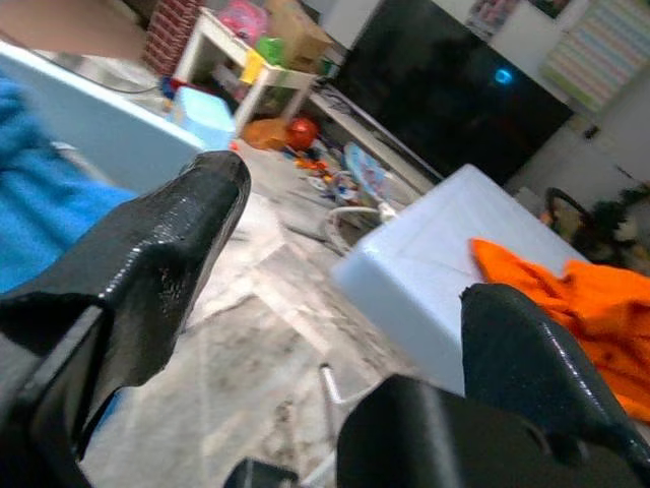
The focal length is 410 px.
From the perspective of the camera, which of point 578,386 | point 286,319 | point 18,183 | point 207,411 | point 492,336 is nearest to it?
point 578,386

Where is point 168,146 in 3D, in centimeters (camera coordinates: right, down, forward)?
(-16.4, -9.6, 43.3)

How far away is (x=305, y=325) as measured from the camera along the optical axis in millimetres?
1157

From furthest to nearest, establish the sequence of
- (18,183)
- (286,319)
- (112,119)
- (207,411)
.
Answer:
1. (286,319)
2. (207,411)
3. (112,119)
4. (18,183)

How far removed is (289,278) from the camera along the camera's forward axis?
1.280 metres

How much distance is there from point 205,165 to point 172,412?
0.901m

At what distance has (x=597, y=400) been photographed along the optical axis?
0.212 feet

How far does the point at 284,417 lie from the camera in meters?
0.931

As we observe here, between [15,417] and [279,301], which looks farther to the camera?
[279,301]

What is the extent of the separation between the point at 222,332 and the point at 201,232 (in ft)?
3.362

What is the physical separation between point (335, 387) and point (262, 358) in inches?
7.84

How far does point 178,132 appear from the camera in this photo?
1.431ft

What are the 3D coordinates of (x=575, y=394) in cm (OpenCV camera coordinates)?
(4.0, 2.5, 6.6)

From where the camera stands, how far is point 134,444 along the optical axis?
2.563 ft

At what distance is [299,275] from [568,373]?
1.244m

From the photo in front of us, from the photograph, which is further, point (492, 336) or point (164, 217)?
point (492, 336)

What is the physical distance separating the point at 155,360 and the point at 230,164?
0.042m

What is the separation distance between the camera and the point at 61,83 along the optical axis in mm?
380

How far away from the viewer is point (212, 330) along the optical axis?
1029mm

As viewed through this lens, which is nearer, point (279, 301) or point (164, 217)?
point (164, 217)

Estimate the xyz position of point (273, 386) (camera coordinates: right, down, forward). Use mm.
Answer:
(-120, 352, 977)

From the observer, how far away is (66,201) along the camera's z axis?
0.264 metres

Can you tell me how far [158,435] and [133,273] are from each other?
0.896m
